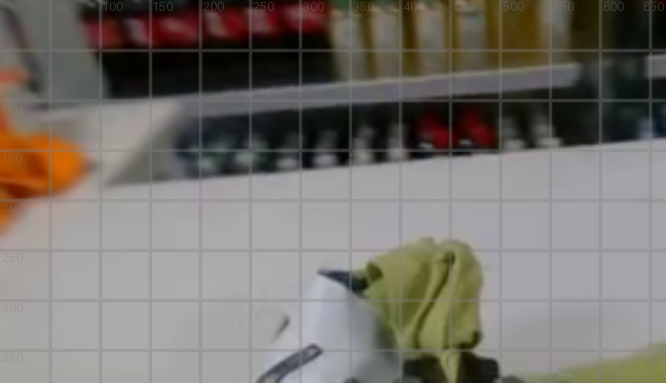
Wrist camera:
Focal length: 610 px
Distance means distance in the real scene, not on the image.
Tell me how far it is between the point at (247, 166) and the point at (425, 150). It's about 34.1 cm.
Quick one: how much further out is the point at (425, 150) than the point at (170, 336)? by 72.8 cm
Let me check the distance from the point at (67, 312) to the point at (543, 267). Somewhere around 34.9 cm.
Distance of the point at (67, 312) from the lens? Estimated at 46.6 cm.
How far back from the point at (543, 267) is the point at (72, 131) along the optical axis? Depth difference is 41.2 cm.
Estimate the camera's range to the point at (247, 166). 118.0 cm.
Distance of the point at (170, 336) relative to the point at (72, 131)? That's roughly 49.6 cm.
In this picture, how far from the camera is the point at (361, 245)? It's about 48.1 cm away.
